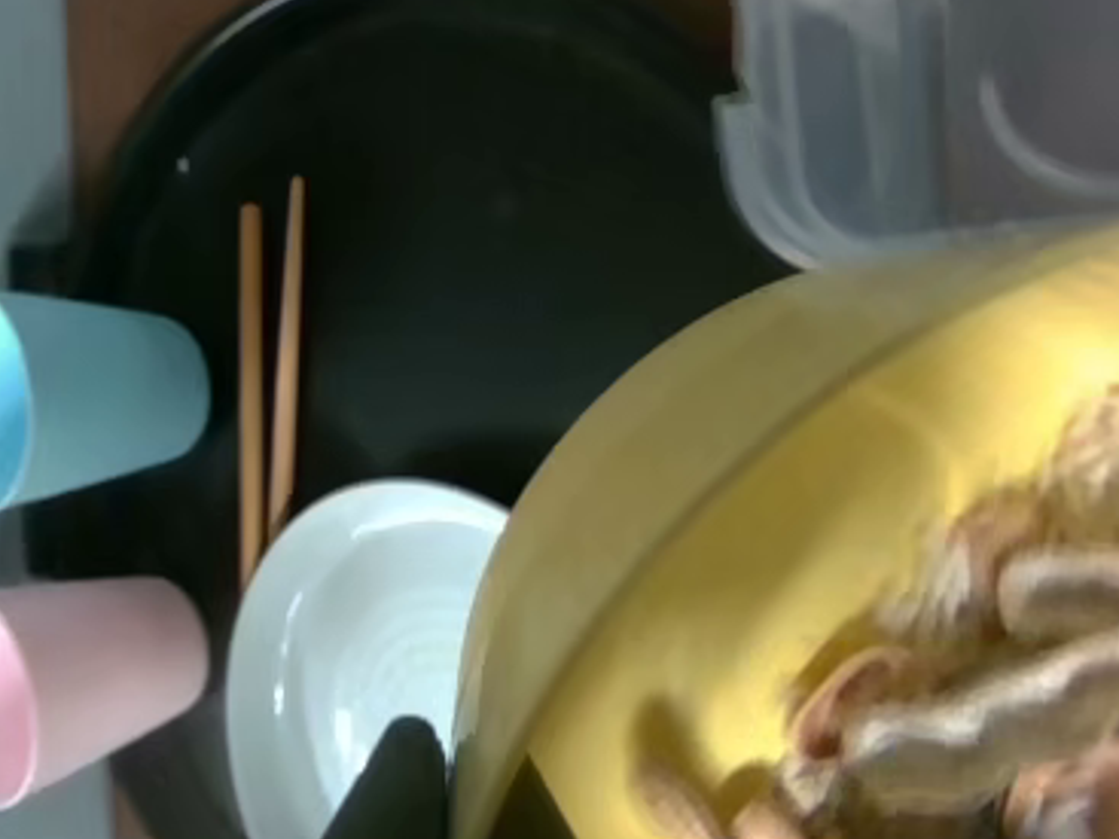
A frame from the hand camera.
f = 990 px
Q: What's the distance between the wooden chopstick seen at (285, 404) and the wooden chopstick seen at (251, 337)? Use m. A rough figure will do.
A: 0.03 metres
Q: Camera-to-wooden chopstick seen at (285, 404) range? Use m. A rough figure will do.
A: 0.36 metres
